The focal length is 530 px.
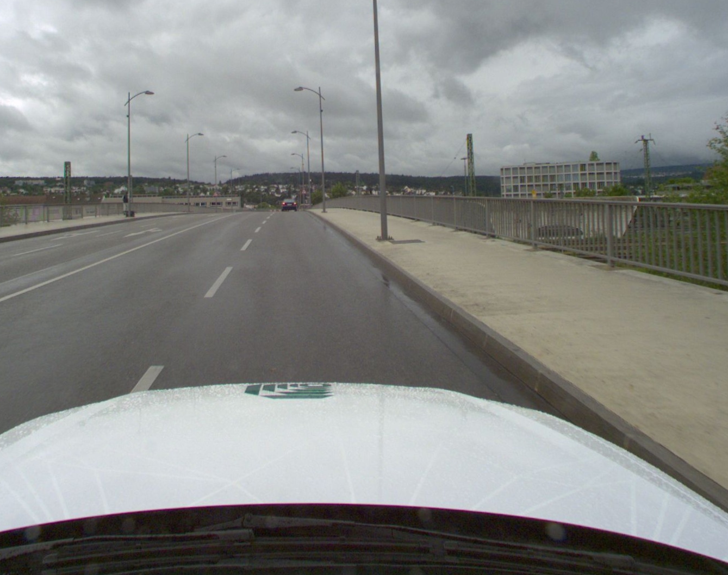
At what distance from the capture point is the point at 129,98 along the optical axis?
108 ft

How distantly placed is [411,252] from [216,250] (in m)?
4.96

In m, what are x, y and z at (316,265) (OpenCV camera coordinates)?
(-0.86, -0.37, 9.18)

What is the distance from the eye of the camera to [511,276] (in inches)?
261

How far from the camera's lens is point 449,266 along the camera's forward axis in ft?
25.4

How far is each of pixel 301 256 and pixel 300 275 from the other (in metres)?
2.75

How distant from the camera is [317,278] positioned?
7.64 metres

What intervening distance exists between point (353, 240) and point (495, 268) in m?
7.25

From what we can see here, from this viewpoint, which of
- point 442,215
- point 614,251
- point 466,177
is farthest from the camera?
point 466,177

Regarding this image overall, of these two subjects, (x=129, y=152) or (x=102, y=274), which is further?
(x=129, y=152)

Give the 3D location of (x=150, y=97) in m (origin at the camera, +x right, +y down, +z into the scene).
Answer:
(-14.73, -12.69, 33.12)

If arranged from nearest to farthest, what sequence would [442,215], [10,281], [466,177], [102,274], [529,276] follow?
[529,276] < [10,281] < [102,274] < [442,215] < [466,177]

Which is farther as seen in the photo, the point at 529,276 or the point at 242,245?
the point at 242,245

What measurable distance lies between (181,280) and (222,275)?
76 centimetres

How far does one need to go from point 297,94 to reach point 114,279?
3004 cm

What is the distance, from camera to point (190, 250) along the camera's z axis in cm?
1173

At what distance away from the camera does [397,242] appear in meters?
11.5

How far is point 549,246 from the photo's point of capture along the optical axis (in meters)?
9.92

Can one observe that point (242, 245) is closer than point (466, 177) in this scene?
Yes

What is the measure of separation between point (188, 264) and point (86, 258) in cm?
255

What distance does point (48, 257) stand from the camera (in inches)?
396

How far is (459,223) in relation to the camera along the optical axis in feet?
50.6

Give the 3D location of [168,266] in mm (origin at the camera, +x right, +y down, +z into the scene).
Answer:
(-3382, -312, 8815)
